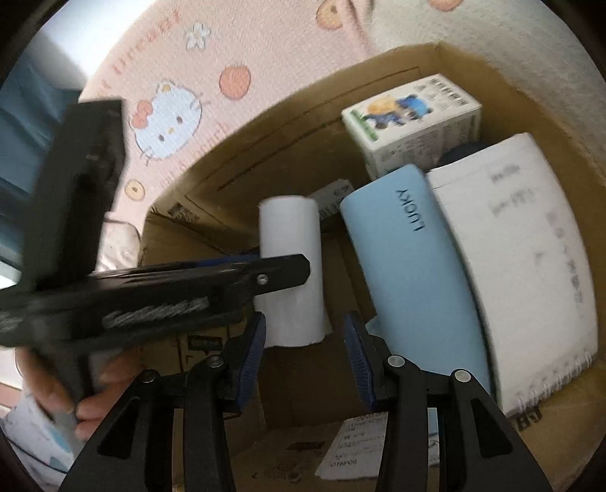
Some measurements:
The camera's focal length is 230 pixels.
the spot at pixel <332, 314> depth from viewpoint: 276 mm
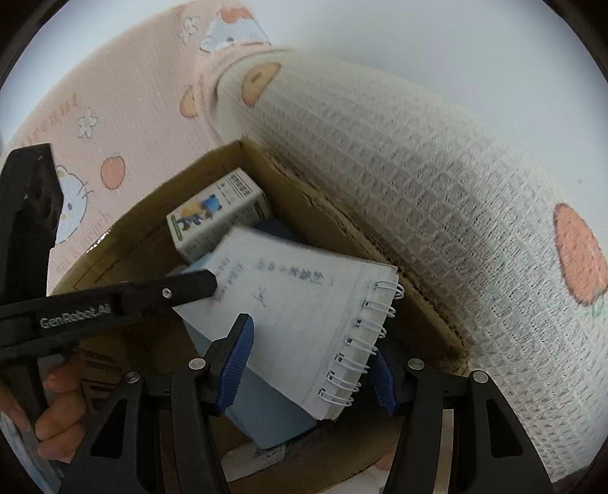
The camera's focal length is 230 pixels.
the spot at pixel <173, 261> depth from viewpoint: 208 mm
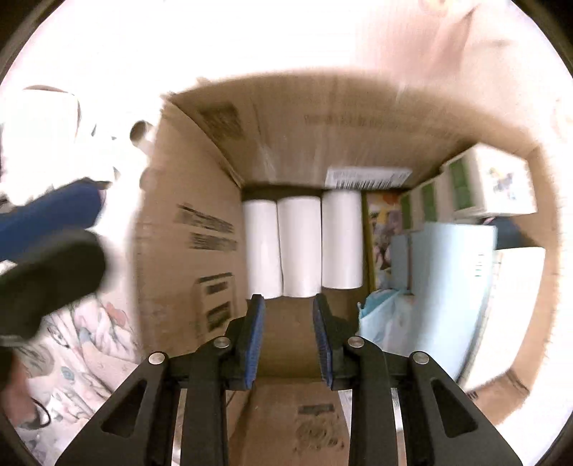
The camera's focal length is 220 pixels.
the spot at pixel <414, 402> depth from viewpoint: 50 mm
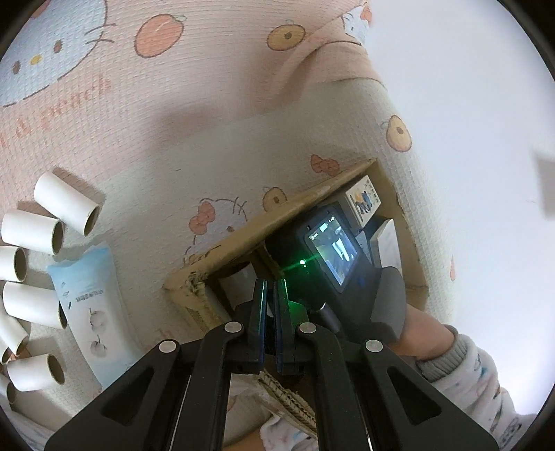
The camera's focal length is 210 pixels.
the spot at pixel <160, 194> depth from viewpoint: 267 mm
